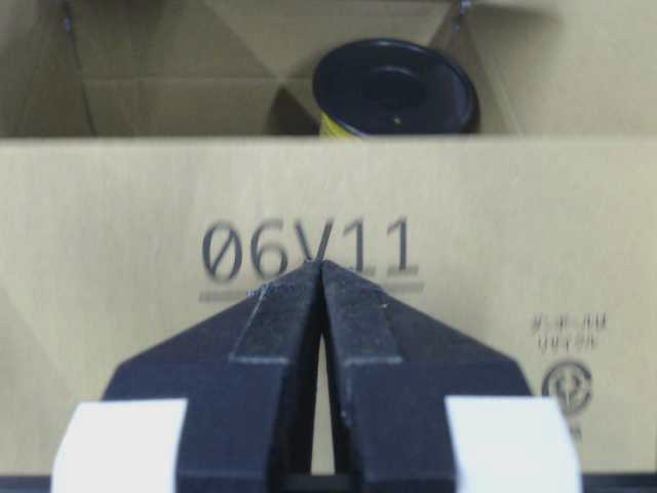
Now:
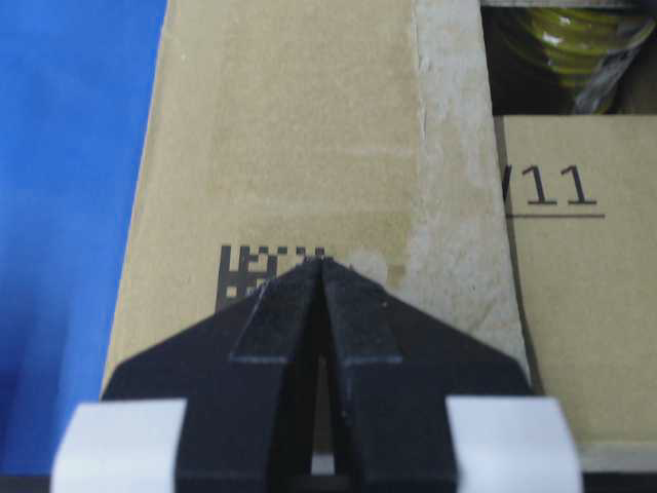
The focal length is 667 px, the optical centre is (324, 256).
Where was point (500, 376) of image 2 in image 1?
on the gripper
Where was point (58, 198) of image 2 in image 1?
out of view
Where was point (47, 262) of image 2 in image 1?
out of view
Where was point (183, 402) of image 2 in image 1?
on the gripper
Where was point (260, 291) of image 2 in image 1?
on the gripper
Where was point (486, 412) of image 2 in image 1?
on the gripper
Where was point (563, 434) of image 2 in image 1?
on the gripper
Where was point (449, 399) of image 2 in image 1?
on the gripper
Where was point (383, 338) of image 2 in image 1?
on the gripper
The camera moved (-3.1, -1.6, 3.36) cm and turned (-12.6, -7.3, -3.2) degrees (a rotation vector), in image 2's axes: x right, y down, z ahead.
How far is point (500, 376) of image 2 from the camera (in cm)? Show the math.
Match in image 1: it moves with the camera, so can't triangulate
Depth by eye ~ 8.9 cm
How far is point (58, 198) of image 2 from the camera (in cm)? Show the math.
Match in image 1: out of view, so can't triangulate
Depth by eye ~ 31.2 cm
